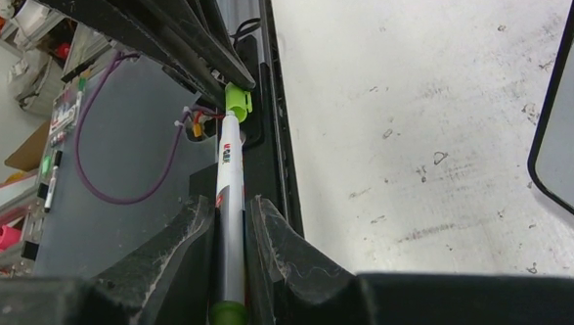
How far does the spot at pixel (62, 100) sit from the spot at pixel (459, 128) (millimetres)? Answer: 842 millimetres.
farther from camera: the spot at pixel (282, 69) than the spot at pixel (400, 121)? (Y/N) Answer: Y.
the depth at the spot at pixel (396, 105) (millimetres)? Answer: 451 millimetres.
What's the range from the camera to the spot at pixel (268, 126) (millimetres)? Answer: 529 millimetres.
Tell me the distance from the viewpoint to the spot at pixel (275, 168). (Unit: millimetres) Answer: 499 millimetres.
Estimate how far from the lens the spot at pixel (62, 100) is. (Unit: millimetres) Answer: 908 millimetres.
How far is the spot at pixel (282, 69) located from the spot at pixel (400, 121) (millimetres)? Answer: 200 millimetres.
